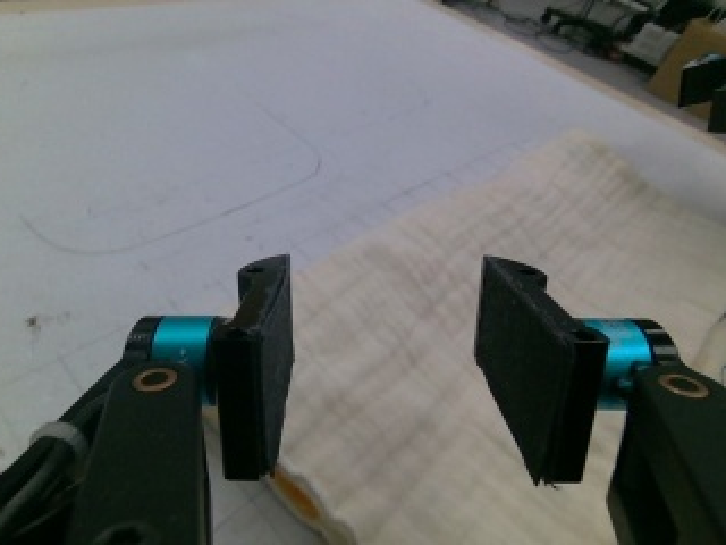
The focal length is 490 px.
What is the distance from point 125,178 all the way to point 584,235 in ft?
0.776

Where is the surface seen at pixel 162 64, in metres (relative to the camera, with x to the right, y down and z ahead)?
(-0.125, -0.129, 0.298)

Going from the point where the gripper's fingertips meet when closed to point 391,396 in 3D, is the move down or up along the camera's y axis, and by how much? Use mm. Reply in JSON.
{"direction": "down", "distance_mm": 35}

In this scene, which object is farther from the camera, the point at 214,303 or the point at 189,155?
the point at 189,155

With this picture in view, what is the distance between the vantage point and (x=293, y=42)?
374 millimetres

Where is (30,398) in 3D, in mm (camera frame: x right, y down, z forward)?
(-97, 37, 137)

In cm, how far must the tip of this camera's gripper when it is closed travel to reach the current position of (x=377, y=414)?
6.3

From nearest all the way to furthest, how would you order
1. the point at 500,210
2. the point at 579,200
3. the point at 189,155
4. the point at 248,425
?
the point at 248,425
the point at 189,155
the point at 500,210
the point at 579,200

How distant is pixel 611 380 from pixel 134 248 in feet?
0.559

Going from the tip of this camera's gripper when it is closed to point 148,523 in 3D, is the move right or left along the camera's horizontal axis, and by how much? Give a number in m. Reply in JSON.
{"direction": "left", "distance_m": 0.023}

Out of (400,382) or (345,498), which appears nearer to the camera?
(345,498)

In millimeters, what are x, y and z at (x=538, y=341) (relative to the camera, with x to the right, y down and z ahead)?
(28, 11, 80)

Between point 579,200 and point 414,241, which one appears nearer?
point 414,241

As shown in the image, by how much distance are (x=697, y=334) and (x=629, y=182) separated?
0.452 feet

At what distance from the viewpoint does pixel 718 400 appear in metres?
0.065

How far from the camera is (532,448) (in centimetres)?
8.0

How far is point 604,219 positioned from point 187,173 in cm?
23.5

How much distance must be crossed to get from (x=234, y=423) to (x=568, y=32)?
12.407 ft

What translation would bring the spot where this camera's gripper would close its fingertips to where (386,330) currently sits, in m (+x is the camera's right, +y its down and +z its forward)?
(0.005, 0.015, 0.077)

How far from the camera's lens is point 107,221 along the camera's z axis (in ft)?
0.637

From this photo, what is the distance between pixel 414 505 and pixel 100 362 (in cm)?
10.6

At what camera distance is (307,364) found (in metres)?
0.170

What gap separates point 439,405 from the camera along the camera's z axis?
17.3 centimetres

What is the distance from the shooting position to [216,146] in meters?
0.251

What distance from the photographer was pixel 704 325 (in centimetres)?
24.3

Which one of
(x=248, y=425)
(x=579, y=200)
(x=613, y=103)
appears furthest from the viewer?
(x=613, y=103)

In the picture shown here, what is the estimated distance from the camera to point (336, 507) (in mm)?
139
